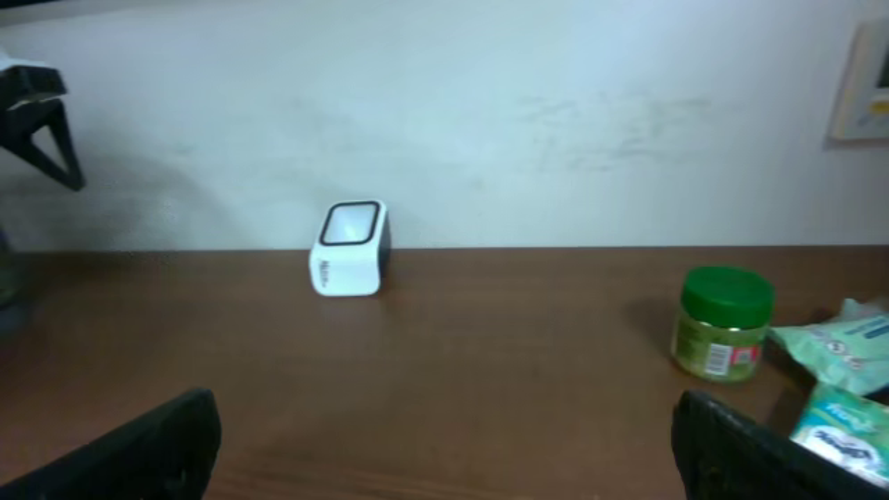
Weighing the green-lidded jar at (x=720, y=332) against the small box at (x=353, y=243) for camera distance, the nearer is the green-lidded jar.
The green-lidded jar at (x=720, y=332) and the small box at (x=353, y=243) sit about 40.6 centimetres from each other.
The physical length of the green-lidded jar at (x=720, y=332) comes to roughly 9.7 centimetres.
